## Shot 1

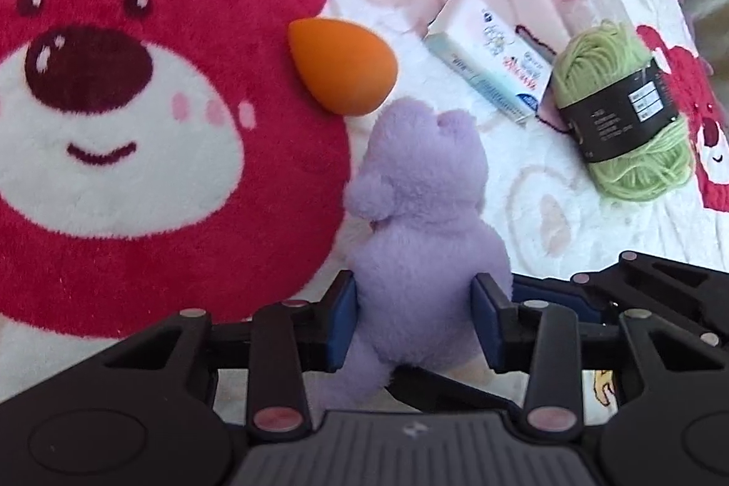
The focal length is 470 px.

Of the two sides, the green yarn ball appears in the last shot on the right.
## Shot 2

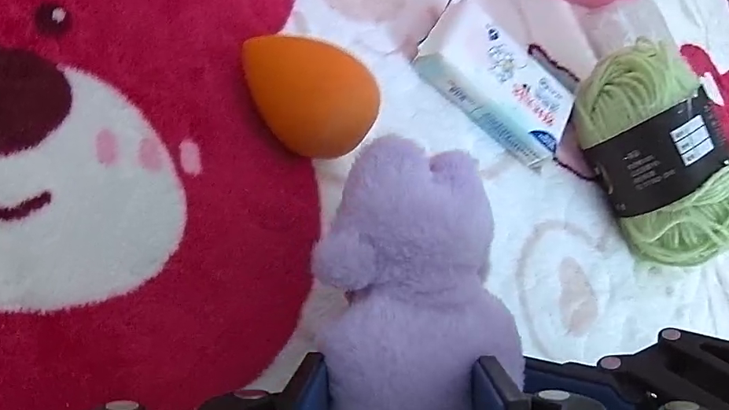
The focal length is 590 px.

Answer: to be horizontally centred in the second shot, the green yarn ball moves left.
